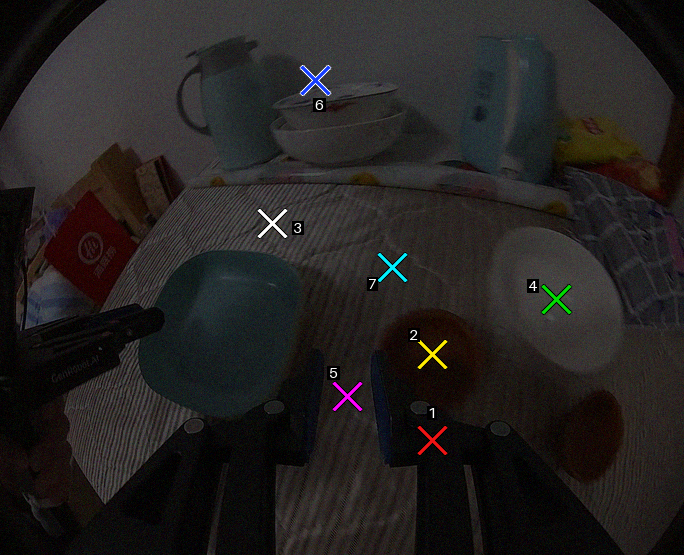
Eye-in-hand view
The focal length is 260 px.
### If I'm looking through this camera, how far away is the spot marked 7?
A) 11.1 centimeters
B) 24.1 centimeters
B)

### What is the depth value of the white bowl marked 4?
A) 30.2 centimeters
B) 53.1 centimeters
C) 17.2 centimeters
C)

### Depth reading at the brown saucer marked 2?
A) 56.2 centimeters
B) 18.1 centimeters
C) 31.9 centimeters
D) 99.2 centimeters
B)

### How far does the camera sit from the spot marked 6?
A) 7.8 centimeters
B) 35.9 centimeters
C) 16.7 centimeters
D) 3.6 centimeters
B)

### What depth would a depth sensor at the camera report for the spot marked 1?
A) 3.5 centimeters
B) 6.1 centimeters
B)

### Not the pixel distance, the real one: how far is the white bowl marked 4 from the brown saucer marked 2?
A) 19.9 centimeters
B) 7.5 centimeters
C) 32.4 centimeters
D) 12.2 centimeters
D)

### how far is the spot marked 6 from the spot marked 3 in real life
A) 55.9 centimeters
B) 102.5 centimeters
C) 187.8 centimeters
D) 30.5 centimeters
D)

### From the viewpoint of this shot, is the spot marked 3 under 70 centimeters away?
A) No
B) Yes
B)

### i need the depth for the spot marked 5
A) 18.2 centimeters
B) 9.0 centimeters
A)

